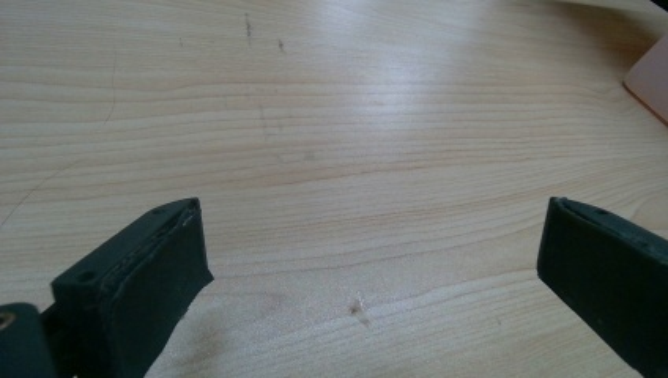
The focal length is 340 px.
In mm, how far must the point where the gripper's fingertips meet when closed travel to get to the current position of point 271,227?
54

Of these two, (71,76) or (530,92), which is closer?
(71,76)

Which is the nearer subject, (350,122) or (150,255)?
(150,255)

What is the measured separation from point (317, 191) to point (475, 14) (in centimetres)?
30.0

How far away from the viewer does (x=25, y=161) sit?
0.145 meters

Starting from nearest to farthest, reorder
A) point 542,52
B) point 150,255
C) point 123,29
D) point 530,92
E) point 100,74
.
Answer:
point 150,255 → point 100,74 → point 123,29 → point 530,92 → point 542,52

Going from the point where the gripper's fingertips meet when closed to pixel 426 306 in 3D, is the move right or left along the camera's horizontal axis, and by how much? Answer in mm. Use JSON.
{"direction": "right", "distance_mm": 30}

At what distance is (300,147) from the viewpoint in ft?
0.607

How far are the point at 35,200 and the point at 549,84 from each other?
358 mm

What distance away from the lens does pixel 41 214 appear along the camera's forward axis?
0.133 meters

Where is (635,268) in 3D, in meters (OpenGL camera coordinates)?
(0.057, -0.015, -0.064)

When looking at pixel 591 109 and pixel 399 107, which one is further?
pixel 591 109

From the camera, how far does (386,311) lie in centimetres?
14.0

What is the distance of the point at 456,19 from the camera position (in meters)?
0.334

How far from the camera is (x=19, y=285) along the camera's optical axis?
0.117 m

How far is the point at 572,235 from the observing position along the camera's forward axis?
79 mm

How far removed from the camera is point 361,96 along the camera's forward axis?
224 mm

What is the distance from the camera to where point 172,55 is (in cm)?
20.7

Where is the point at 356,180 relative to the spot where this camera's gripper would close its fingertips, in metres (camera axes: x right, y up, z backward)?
(0.002, 0.012, -0.066)

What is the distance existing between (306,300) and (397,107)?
5.61 inches

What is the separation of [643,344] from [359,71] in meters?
0.213

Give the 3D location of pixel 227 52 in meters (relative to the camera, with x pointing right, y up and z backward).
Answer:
(-0.069, 0.089, -0.221)

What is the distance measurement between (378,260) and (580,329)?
3.86 inches

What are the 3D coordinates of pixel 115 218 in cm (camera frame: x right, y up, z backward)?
(-8.9, -1.2, -13.9)

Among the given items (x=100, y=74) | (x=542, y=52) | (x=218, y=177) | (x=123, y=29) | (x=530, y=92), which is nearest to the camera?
(x=218, y=177)

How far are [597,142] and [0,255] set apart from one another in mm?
349

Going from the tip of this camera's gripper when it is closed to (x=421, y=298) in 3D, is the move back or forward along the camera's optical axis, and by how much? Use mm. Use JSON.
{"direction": "forward", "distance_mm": 33}
